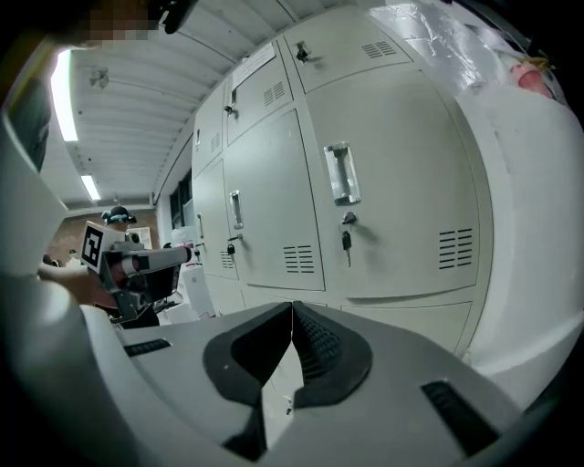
Q: Estimate the distance between the camera and the handle near column 338, row 174.
a. 21.4 cm b. 74.1 cm c. 39.8 cm d. 11.5 cm
A: a. 21.4 cm
Q: Estimate the distance between the camera and the hanging key near column 346, row 240.
a. 28.3 cm b. 18.5 cm
A: b. 18.5 cm
Q: Estimate the distance between the camera and the spot at pixel column 224, row 138.
a. 141.7 cm b. 74.7 cm c. 39.4 cm
A: c. 39.4 cm
Q: Estimate the distance between the camera and the spot at pixel column 264, row 244.
a. 33.2 cm b. 85.5 cm c. 53.3 cm d. 137.1 cm
A: a. 33.2 cm
